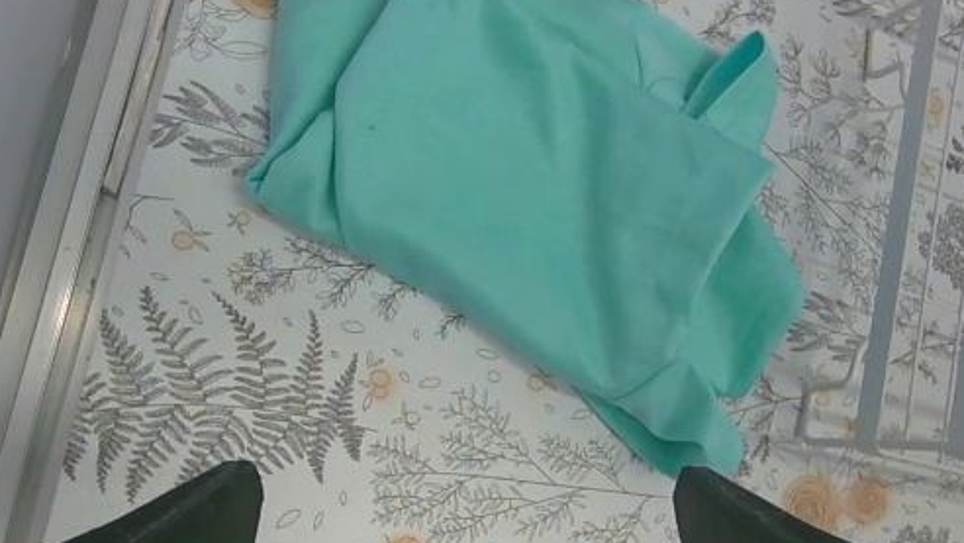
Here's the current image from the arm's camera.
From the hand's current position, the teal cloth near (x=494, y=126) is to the right.
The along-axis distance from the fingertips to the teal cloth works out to 24.1cm.
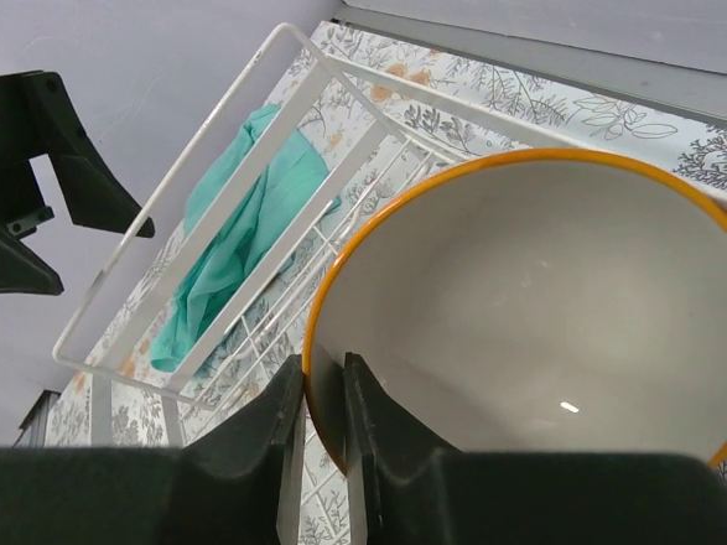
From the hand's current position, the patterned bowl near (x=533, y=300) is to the right.
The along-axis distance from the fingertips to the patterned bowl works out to 1.4cm.
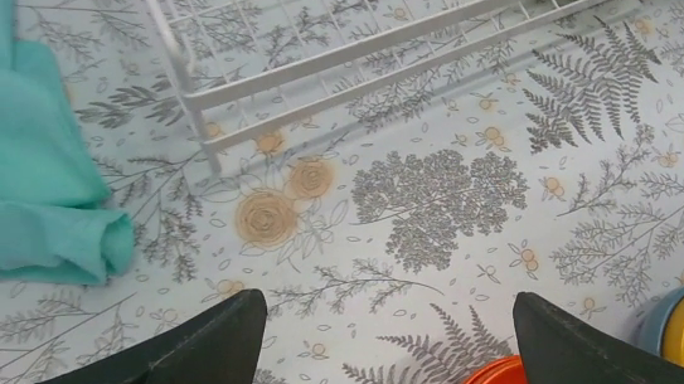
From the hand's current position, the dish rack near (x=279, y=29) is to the left.
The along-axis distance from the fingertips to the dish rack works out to 26.6cm.
